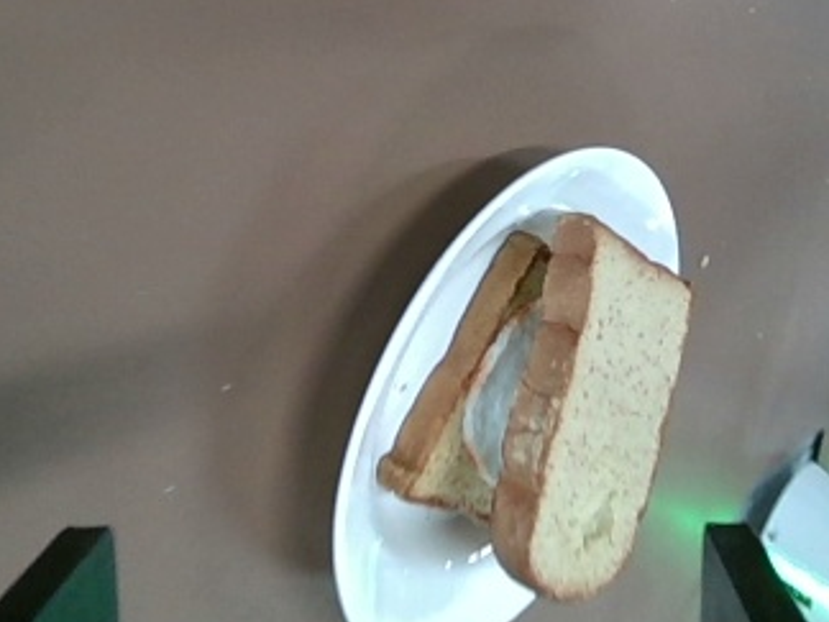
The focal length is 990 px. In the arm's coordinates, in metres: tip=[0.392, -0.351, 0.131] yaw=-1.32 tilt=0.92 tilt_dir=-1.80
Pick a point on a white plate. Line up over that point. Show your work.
White plate: at (423, 587)
Spot straight below the gripper: (7, 262)
Gap right in the picture ≈ 0.115 m
Gap up in the picture ≈ -0.201 m
Picture right, in the arm's axes = (cos(yaw), sin(yaw)) = (cos(-1.32), sin(-1.32)) = (0.248, -0.969)
Picture up, in the arm's axes = (-sin(yaw), cos(yaw)) = (0.969, 0.248)
Move = gap right × picture right + gap up × picture up = 0.115 × (0.248, -0.969) + (-0.201) × (0.969, 0.248) = (-0.166, -0.161) m
Target = tip + move = (0.392, -0.351) + (-0.166, -0.161) = (0.226, -0.512) m
Distance to move = √((-0.166)² + (-0.161)²) = 0.231 m
Lined up to begin with (within 0.02 m)? 0.231 ≥ 0.02, so no
